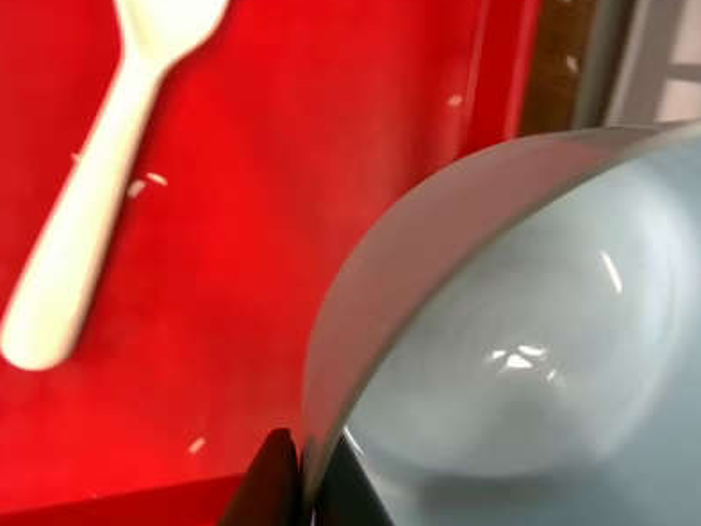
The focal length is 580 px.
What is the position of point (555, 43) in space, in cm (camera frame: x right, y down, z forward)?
(9.0, -9.7, 26.0)

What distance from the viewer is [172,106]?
0.185 meters

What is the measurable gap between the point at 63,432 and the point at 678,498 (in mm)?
184

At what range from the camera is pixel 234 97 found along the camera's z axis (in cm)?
19.4

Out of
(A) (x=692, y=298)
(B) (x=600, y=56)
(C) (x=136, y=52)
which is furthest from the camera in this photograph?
(B) (x=600, y=56)

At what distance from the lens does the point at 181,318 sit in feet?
0.673

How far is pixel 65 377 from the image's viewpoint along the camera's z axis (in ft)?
0.625

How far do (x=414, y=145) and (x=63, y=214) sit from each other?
0.134 m

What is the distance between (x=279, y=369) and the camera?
0.755ft

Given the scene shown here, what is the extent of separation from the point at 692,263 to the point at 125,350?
17.0cm

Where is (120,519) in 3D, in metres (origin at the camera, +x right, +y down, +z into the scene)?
(-0.085, 0.095, 0.208)

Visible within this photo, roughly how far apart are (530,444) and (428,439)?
0.086ft

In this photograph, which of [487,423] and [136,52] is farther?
[136,52]

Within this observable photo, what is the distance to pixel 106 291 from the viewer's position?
0.622ft

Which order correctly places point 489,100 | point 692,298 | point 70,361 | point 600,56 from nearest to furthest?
point 692,298
point 70,361
point 489,100
point 600,56

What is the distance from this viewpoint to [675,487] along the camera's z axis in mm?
139

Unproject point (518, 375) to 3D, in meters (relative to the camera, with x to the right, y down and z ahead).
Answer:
(0.039, 0.027, 0.140)

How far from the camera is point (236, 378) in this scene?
0.222 metres

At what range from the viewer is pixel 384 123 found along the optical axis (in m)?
0.225

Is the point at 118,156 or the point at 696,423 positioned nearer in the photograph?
the point at 696,423

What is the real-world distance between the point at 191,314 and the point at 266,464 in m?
0.137

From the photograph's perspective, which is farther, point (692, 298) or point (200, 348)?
point (200, 348)

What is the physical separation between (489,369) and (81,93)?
14.2cm
